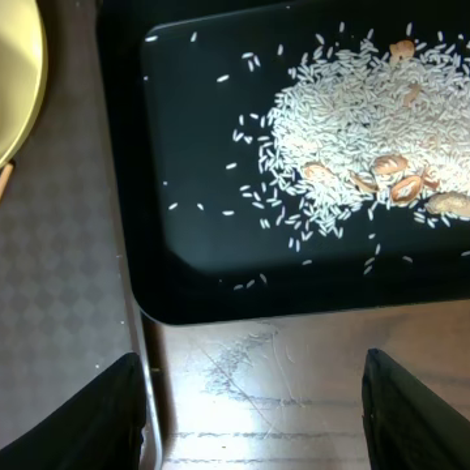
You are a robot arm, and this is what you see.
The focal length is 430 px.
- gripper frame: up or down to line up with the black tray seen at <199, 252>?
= down
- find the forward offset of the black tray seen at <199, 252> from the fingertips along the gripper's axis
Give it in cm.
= 16.4
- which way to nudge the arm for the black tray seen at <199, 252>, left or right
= left
